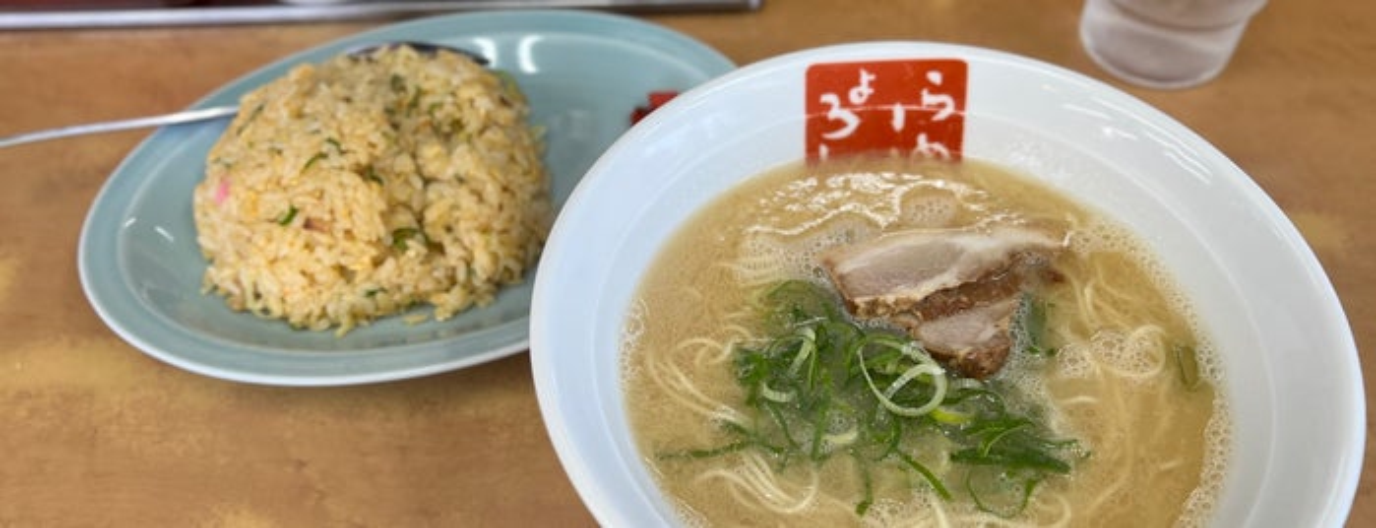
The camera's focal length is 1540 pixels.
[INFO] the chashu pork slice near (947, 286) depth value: 16.7 inches
